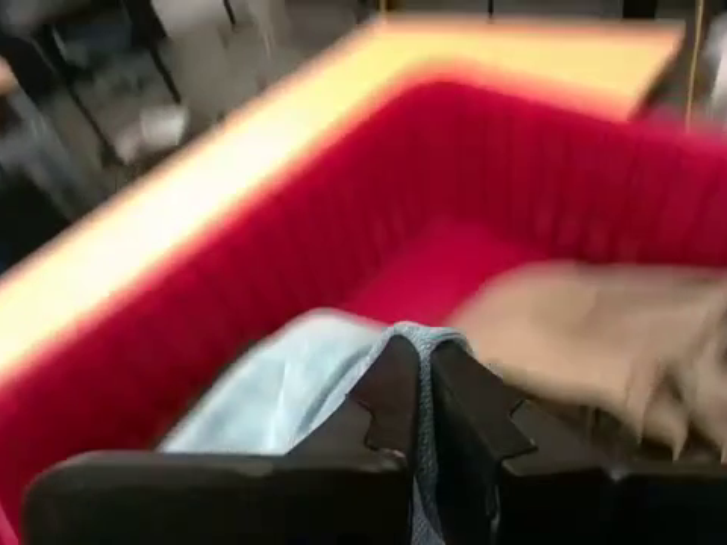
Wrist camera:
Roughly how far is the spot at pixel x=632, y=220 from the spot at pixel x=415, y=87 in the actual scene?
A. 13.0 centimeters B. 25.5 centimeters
B
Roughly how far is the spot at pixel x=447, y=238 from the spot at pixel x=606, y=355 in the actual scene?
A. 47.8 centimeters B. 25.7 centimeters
B
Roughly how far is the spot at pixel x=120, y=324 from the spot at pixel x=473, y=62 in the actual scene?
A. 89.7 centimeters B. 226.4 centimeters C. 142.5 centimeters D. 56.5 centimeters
A
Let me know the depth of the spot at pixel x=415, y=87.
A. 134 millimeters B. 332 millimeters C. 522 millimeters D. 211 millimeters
C
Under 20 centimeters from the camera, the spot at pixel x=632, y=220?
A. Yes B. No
B
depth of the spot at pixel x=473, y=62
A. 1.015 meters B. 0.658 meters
A
